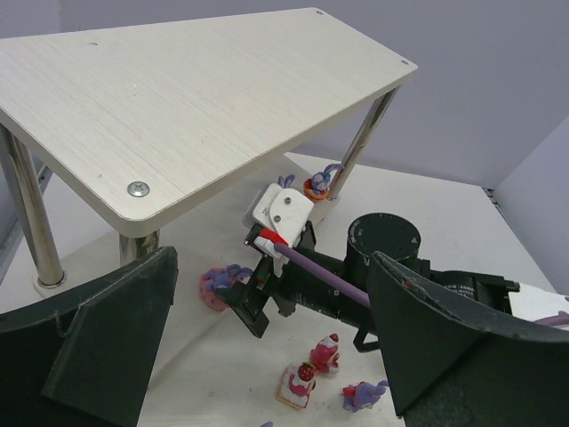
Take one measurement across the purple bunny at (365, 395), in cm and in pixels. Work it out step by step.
Physical size ~ 3.5 cm
Opposite edges: (362, 382), (369, 408)
Size in pixels = sqrt((369 - 362)**2 + (408 - 382)**2) = 27 px
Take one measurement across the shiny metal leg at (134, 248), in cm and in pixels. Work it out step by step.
Physical size ~ 2.4 cm
Opposite edges: (120, 250), (157, 246)
Size in pixels = sqrt((157 - 120)**2 + (250 - 246)**2) = 37 px
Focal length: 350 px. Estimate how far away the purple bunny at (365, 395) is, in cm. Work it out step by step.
Depth = focal length * physical size / size in pixels = 350 * 3.5 / 27 = 45.4 cm
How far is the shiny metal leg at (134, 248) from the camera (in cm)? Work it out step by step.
Depth = focal length * physical size / size in pixels = 350 * 2.4 / 37 = 22.7 cm
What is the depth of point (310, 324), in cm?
57.1
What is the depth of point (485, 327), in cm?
7.0
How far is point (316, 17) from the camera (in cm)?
52.5
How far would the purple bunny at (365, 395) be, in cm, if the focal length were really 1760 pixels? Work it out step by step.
Depth = focal length * physical size / size in pixels = 1760 * 3.5 / 27 = 228.1 cm
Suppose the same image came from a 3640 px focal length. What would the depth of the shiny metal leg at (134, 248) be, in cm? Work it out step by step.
Depth = focal length * physical size / size in pixels = 3640 * 2.4 / 37 = 236.1 cm
